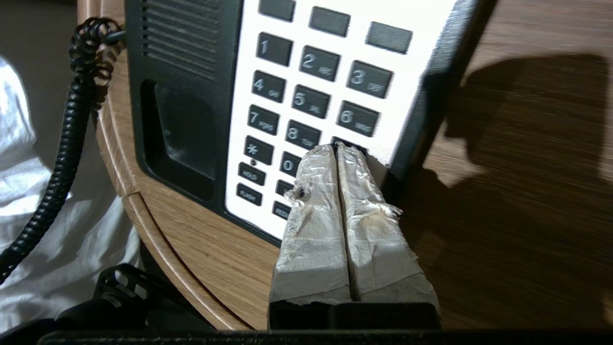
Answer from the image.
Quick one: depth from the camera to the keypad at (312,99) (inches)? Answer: Approximately 4.7 in
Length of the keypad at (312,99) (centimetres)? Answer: Approximately 1.4 cm
